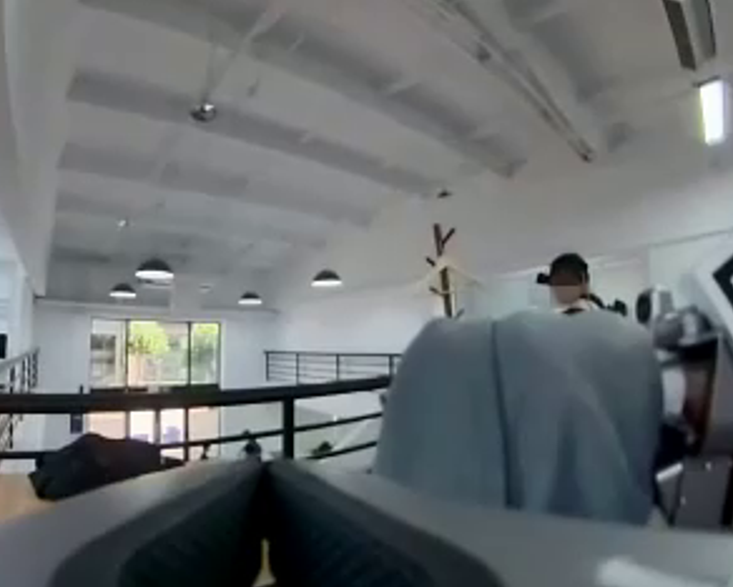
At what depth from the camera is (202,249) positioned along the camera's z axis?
21.001 ft

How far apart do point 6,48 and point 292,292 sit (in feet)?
22.249

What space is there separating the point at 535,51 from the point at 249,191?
416.8 cm

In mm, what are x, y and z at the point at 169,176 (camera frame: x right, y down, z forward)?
(-2710, -1669, 4656)

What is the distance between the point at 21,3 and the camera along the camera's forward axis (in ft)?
2.282

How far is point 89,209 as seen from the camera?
4.926 m

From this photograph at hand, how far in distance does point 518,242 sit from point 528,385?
18.587 feet

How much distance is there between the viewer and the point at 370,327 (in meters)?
6.616

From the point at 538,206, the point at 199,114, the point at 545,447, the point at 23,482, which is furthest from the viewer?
the point at 538,206

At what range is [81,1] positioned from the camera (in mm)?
1623

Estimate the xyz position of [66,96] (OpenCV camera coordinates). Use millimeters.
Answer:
(-2768, -1934, 2582)

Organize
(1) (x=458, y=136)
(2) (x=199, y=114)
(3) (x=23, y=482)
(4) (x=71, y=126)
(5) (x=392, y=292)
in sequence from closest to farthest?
(3) (x=23, y=482) < (2) (x=199, y=114) < (4) (x=71, y=126) < (1) (x=458, y=136) < (5) (x=392, y=292)

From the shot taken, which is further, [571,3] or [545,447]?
[571,3]

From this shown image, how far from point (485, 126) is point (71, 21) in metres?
4.423

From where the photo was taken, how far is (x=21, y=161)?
1.405 meters

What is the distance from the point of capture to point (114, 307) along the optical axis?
562.2 cm

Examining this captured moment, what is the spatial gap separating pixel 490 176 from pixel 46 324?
7921mm

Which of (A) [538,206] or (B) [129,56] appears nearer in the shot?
(B) [129,56]

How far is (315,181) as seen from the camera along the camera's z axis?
5.791 m

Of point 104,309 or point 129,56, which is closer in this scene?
point 129,56

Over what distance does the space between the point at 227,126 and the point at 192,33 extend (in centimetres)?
166.8

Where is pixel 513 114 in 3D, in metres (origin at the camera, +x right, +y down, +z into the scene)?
(1.791, -2.040, 4.236)

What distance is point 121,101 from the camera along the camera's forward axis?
2.994 meters
